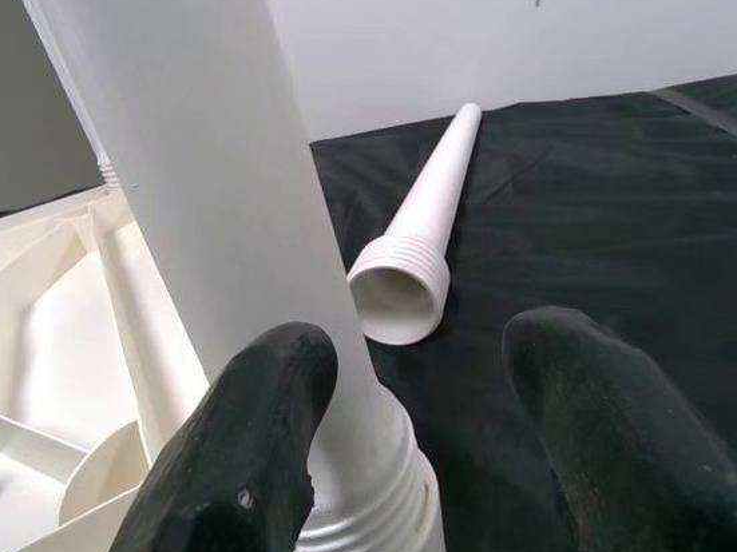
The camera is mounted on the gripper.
depth reading for the spot at (321, 293) - 11cm
dist the spot at (212, 453) to the spot at (718, 175) - 38cm
the spot at (668, 127) distance to camera - 44cm
the spot at (340, 329) z-depth - 12cm
3D distance between the spot at (668, 127) and the spot at (392, 332) - 33cm
